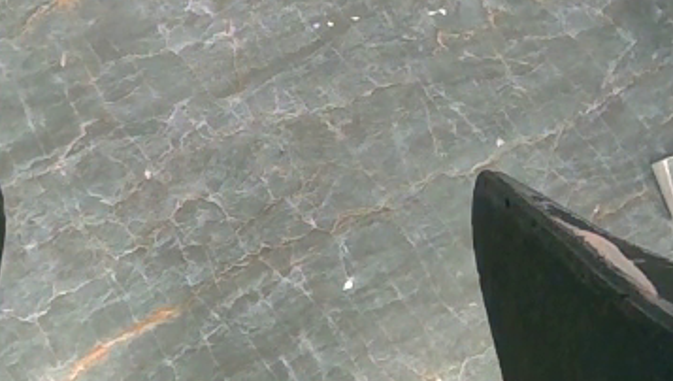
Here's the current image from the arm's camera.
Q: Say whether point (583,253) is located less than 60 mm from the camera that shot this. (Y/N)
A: N.
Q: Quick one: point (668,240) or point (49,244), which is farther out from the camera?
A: I'd go with point (668,240).
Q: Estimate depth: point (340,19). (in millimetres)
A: Roughly 418 mm from the viewpoint.
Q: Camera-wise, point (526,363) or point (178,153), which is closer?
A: Point (526,363) is closest.
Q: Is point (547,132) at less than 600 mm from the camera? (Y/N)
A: Y.
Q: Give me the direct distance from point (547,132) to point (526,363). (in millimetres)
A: Somewhere around 310 mm.
